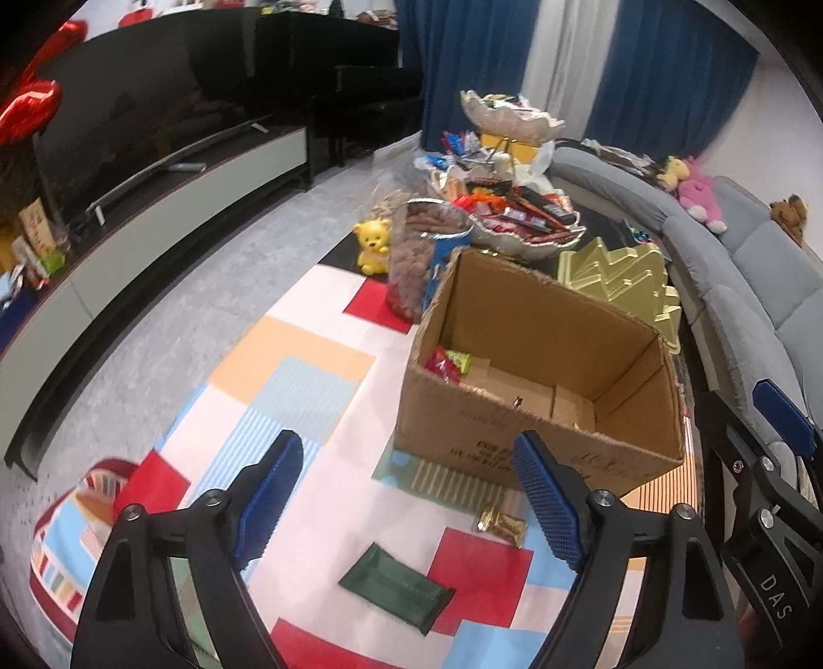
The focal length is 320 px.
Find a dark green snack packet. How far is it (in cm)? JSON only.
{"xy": [384, 581], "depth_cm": 22.3}
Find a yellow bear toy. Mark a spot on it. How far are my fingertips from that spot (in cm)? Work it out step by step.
Where the fingertips would meet: at (407, 432), depth ≈ 13.1 cm
Yellow bear toy: at (373, 233), depth ≈ 44.3 cm
Forward = object depth - fingertip depth = 44.3 - 13.1 = 31.2 cm
Right of the fingertips ≈ -5.1 cm
Down from the fingertips ≈ -20.7 cm
Total distance = √(forward² + right² + down²) = √(31.2² + (-5.1)² + (-20.7)²) = 37.8 cm
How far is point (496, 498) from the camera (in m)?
0.290
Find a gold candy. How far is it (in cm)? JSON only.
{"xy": [504, 526], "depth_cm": 25.8}
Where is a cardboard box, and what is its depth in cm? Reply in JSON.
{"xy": [590, 372], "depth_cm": 32.8}
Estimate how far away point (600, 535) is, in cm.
5.5
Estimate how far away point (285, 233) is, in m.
1.290
